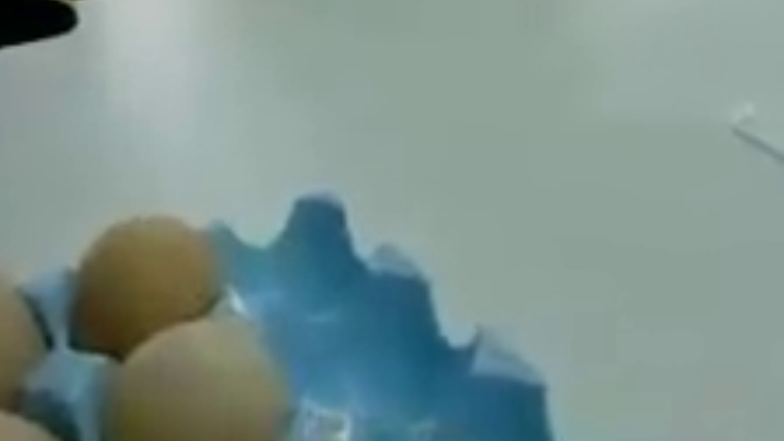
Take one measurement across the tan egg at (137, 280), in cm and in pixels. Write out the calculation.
Actual size ≈ 4.3 cm
Opposite edges: (70, 317), (208, 242)
Apparent size = √((208 − 70)² + (317 − 242)²) = 157 px
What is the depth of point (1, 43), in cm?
19.1
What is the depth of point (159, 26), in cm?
50.6
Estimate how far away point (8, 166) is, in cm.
34.1
